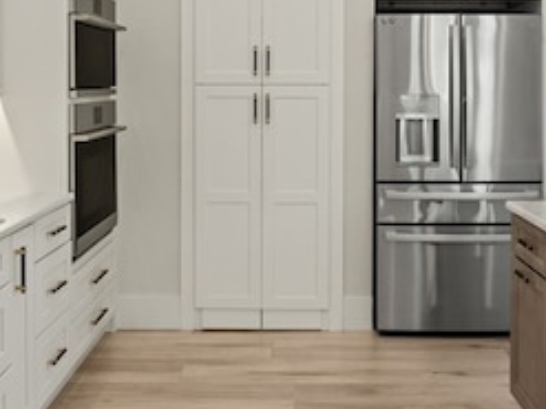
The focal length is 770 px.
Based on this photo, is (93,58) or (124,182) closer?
(93,58)

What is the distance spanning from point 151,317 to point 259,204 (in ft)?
2.94

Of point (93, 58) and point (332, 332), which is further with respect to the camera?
point (332, 332)

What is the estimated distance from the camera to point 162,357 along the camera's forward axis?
409 cm

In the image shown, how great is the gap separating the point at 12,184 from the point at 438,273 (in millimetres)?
2299

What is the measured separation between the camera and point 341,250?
14.5 ft

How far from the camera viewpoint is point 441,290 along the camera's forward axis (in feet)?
14.2

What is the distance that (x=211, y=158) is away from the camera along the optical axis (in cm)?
433

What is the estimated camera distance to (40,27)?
10.8 feet

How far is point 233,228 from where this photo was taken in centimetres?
440

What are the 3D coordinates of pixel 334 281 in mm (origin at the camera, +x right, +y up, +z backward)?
(351, -422, -4443)

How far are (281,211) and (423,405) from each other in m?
1.35

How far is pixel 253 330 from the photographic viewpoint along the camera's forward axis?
448cm

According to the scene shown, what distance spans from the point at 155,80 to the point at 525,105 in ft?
6.76

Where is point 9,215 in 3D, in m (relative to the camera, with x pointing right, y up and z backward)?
(-0.95, -0.03, -2.83)

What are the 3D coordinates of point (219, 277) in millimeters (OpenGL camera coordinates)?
(-297, -396, -4440)

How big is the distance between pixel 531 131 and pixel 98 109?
7.65 feet

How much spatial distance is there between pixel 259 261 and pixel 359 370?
87cm

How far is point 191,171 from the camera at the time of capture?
4.35 meters

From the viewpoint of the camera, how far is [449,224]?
14.1 ft
